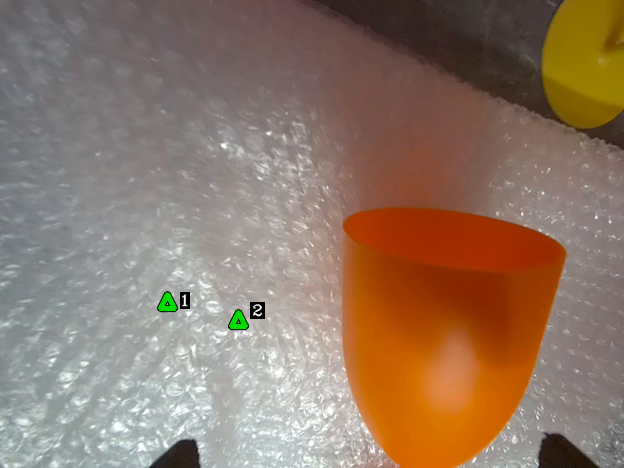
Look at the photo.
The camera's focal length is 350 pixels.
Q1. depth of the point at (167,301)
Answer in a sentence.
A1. It's roughly 16.3 centimeters from the lens.

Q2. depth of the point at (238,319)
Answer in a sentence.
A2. That's 16.9 centimeters.

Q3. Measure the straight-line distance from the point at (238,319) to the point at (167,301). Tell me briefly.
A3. Just about 3.0 centimeters.

